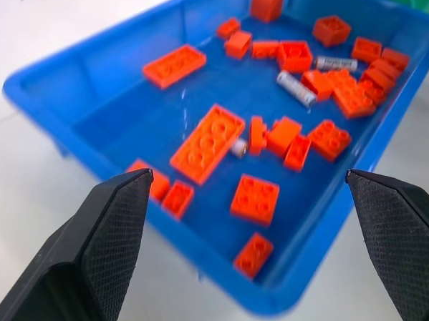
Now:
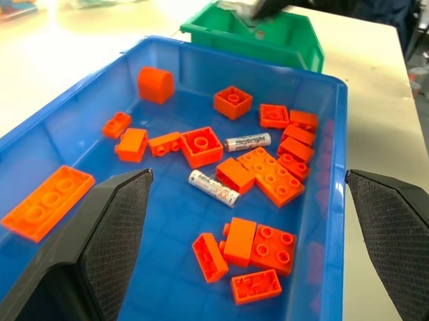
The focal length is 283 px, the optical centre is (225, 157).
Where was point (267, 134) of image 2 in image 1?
[355, 61]
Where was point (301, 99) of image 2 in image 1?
[400, 38]
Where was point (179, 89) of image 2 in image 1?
[285, 13]
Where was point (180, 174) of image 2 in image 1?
[270, 74]
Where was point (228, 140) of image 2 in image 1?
[318, 57]
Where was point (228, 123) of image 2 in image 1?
[321, 48]
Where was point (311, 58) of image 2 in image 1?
[426, 2]
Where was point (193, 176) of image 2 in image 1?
[281, 75]
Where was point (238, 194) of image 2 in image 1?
[314, 97]
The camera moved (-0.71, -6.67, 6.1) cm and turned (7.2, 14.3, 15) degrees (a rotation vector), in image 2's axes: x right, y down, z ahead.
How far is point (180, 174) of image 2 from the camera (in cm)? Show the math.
Same point in image 1: (270, 74)
Lens distortion: small
Corrected for the turn = (270, 74) rotated by (-7.2, -14.3, -15) degrees = (182, 112)
Shift in y = 112 - 174 = -62 px
Pixels from centre = 112 - 157 = -45 px
Depth = (focal length · move down - pixels from centre · move ahead) / shift = (283 · (-6.67) - (-45) · 6.1) / (-62) = (-1887.61 - (-274.5)) / (-62) = -1613.11 / (-62) = 26.0 cm
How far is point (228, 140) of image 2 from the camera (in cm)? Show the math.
Same point in image 1: (318, 57)
Lens distortion: small
Corrected for the turn = (318, 57) rotated by (-7.2, -14.3, -15) degrees = (221, 88)
Shift in y = 88 - 140 = -52 px
Pixels from centre = 88 - 157 = -69 px
Depth = (focal length · move down - pixels from centre · move ahead) / shift = (283 · (-6.67) - (-69) · 6.1) / (-52) = (-1887.61 - (-420.9)) / (-52) = -1466.71 / (-52) = 28.2 cm
